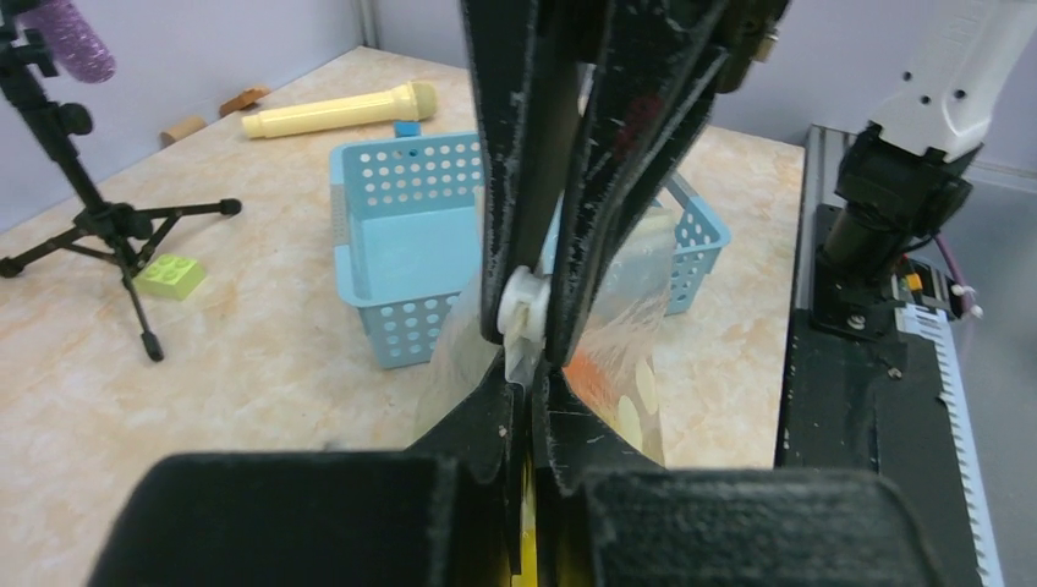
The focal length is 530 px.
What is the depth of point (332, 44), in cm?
85.1
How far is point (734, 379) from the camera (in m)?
0.418
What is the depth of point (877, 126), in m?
0.411
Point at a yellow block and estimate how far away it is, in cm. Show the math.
Location: (170, 278)
Endpoints: (165, 296), (173, 256)
Apparent size = √((173 - 165)² + (296 - 256)²) = 41 px
Actual size ≈ 3.6 cm
Depth = focal length · actual size / apparent size = 530 · 3.6 / 41 = 46.5 cm
